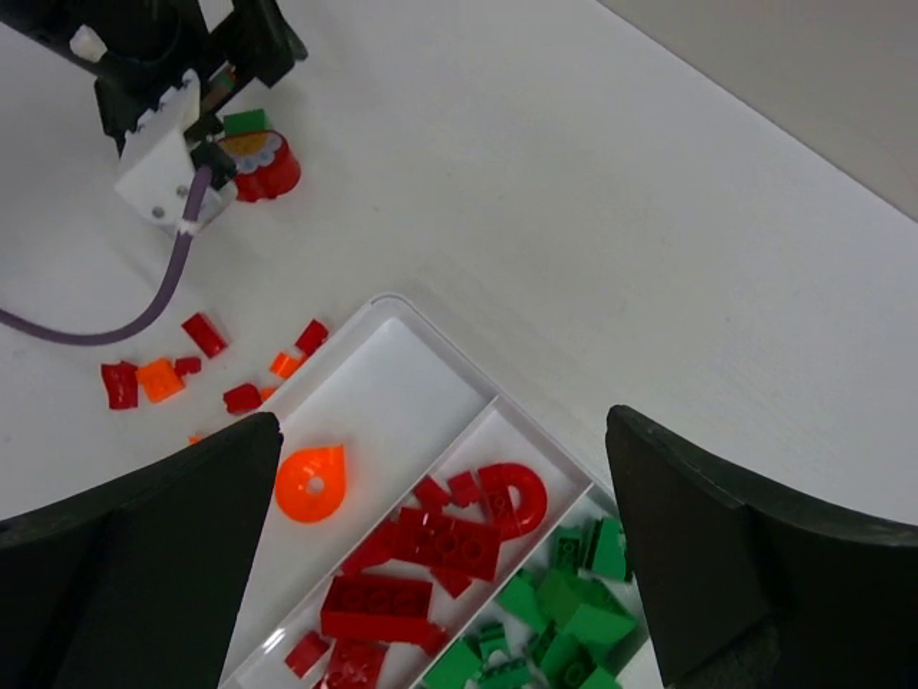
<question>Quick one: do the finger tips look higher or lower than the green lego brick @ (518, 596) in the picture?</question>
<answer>higher</answer>
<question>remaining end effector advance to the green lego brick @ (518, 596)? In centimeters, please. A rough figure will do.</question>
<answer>2 cm</answer>
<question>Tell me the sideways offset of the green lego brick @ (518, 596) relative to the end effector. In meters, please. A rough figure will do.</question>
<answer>right 0.04 m</answer>
